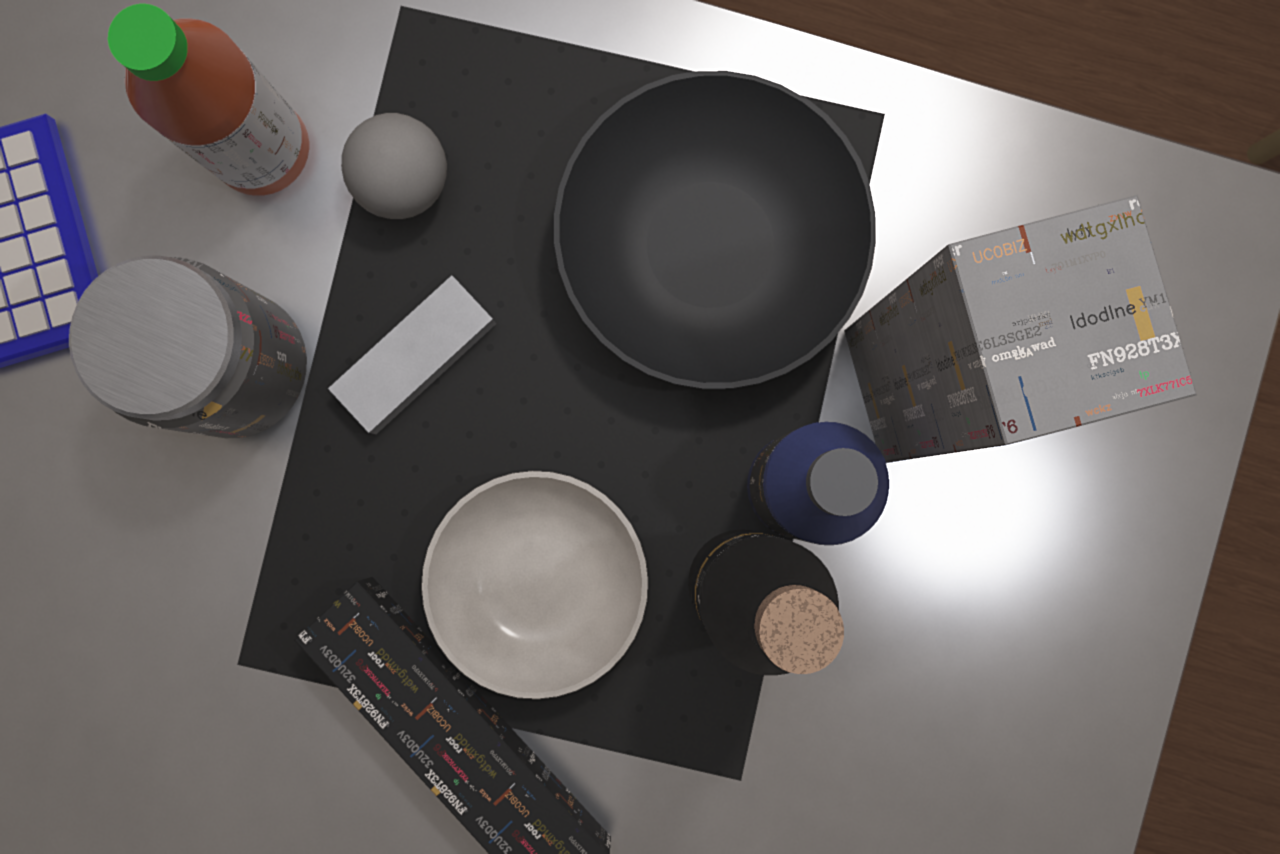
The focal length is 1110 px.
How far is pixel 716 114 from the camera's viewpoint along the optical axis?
62.0cm

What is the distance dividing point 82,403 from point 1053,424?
0.52 m

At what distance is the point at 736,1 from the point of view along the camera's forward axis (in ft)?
4.84

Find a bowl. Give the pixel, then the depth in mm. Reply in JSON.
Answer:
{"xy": [715, 229], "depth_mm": 634}

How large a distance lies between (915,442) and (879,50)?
1.07 m

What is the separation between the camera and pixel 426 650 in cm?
59.7

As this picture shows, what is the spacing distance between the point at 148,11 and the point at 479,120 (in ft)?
0.64

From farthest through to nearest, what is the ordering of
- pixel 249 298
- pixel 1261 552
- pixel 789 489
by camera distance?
pixel 1261 552, pixel 249 298, pixel 789 489

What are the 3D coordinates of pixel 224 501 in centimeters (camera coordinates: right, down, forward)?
(-23.4, 4.2, 62.7)

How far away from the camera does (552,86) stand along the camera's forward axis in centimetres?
64.3

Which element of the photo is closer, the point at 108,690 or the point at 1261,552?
the point at 108,690

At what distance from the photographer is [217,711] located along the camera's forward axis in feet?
2.03

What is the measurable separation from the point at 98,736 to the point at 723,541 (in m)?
0.37

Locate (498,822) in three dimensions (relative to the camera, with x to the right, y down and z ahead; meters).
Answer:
(-0.074, 0.206, 0.580)

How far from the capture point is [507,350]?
633 millimetres

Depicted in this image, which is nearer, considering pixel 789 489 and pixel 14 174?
pixel 789 489

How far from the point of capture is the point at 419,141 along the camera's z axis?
0.59 meters

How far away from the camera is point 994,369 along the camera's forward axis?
0.42 m

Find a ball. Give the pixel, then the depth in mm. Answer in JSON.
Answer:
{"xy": [393, 166], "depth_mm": 584}
